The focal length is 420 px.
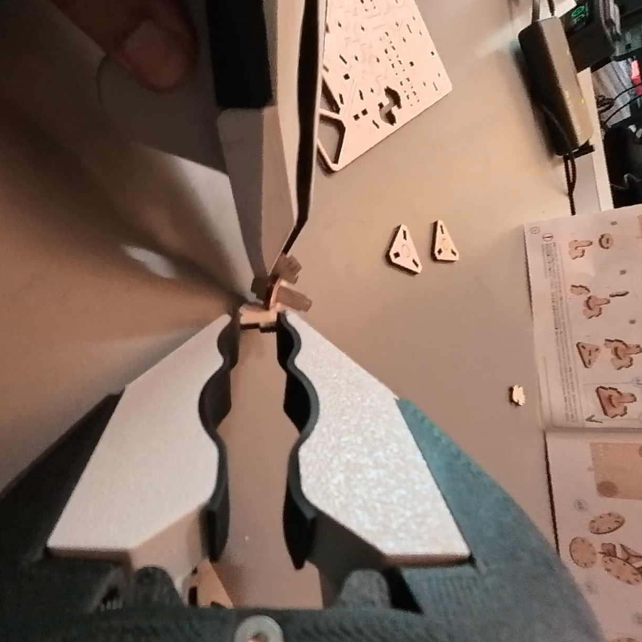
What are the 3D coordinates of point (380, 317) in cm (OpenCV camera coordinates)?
(2.9, 0.0, 22.9)

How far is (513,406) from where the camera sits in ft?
1.044

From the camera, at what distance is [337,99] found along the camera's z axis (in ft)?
0.781

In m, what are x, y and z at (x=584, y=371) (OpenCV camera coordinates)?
(0.193, 0.042, 0.348)

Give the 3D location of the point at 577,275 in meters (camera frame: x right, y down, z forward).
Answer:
(0.199, -0.032, 0.376)

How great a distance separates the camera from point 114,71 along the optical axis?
115 mm

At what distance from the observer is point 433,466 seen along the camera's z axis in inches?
3.14

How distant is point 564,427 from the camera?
0.338 metres

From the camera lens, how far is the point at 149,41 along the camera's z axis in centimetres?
10.1

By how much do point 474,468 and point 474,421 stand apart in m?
0.208

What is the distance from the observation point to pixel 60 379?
0.112 m

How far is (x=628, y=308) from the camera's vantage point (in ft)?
1.163

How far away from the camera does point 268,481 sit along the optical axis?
156mm
